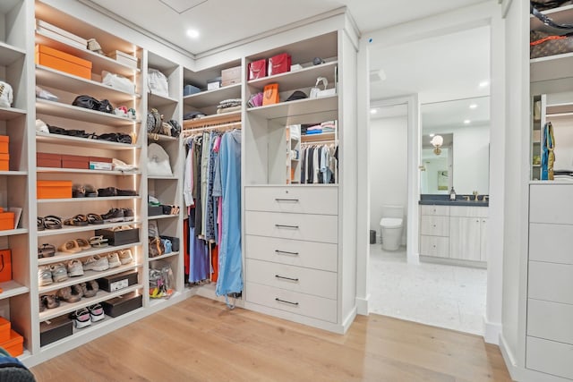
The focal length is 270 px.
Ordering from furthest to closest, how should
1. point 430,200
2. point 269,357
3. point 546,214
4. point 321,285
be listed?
point 430,200 → point 321,285 → point 269,357 → point 546,214

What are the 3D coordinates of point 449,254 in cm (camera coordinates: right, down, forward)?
(235, 92, 392)

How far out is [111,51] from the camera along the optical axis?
2.39 m

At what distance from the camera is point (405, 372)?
5.47ft

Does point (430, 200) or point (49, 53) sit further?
point (430, 200)

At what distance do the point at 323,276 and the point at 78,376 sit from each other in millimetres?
1682

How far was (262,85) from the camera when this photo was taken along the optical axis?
2.58 metres

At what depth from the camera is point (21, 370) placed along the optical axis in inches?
24.0

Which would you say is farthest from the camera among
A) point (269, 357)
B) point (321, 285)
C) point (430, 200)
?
point (430, 200)

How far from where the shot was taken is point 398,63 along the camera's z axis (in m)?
3.02

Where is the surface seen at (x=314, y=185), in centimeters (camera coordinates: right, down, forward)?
(22, -4, 216)

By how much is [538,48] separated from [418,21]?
35.1 inches

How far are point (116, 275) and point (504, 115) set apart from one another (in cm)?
332

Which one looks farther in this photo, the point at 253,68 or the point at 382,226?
the point at 382,226

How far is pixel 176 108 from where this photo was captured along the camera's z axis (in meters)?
2.72

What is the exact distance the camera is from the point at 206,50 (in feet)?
8.92

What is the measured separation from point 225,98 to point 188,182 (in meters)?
1.00

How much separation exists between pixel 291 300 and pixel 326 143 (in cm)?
140

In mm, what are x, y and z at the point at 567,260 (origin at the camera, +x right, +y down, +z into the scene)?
(1492, 371, 1445)

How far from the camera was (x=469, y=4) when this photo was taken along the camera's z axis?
2.00 m

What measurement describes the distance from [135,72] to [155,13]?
0.53 meters

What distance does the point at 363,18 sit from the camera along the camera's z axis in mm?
2178
